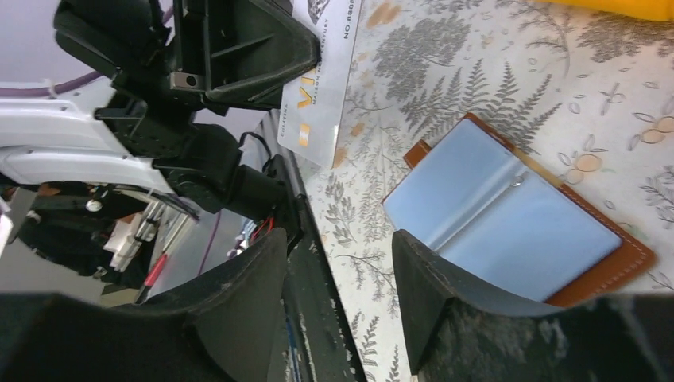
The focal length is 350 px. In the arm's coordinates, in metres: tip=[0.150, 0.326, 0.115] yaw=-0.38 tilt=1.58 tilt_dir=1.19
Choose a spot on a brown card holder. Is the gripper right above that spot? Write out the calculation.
Brown card holder: pixel (628, 262)
Going straight down, the gripper lands at: (474, 304)
Gap right in the image ~ 0.080 m
Gap up in the image ~ -0.007 m (measured in the arm's xy plane; from this camera angle, the point appears above the landing spot)
Image right, in the arm's axes = (cos(yaw), sin(yaw)) = (cos(-0.38), sin(-0.38)) = (0.929, -0.371)
Image up, in the arm's axes = (-sin(yaw), cos(yaw)) = (0.371, 0.929)
Move = gap right * image right + gap up * image up = 0.080 * (0.929, -0.371) + (-0.007) * (0.371, 0.929) = (0.072, -0.036) m
Goal = tip + move = (0.150, 0.326) + (0.072, -0.036) = (0.222, 0.290) m
Distance to move = sqrt(0.072**2 + (-0.036)**2) = 0.080 m
Lined up (within 0.02 m)? 0.080 >= 0.02, so no
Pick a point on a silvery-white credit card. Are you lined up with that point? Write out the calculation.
Silvery-white credit card: pixel (312, 103)
Going straight down, the gripper lands at: (474, 304)
Gap right in the image ~ 0.012 m (measured in the arm's xy plane; from this camera angle, the point appears left of the landing spot)
Gap up in the image ~ 0.059 m
Image right, in the arm's axes = (cos(yaw), sin(yaw)) = (cos(-0.38), sin(-0.38)) = (0.929, -0.371)
Image up, in the arm's axes = (-sin(yaw), cos(yaw)) = (0.371, 0.929)
Move = gap right * image right + gap up * image up = 0.012 * (0.929, -0.371) + 0.059 * (0.371, 0.929) = (0.033, 0.050) m
Goal = tip + move = (0.150, 0.326) + (0.033, 0.050) = (0.183, 0.376) m
Distance to move = sqrt(0.033**2 + 0.050**2) = 0.060 m
Lined up (within 0.02 m)? 0.060 >= 0.02, so no
